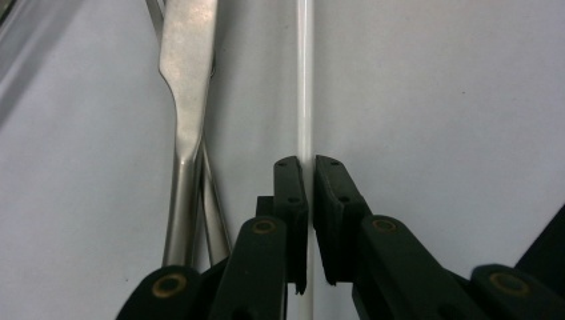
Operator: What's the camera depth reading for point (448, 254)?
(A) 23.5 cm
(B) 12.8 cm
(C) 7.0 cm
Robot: B
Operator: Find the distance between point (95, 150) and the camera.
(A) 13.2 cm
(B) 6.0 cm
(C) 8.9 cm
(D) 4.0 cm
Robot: A
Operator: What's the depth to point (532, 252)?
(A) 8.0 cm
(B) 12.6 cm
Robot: B
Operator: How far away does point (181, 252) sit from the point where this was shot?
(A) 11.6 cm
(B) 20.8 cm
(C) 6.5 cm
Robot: A
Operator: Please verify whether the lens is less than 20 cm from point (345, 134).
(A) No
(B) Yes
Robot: B
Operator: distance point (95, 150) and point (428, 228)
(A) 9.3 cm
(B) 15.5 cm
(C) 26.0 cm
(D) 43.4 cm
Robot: B
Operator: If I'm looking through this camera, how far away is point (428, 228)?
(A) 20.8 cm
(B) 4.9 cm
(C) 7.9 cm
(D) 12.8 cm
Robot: D
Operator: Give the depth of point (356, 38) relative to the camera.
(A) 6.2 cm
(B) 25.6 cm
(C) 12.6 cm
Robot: C
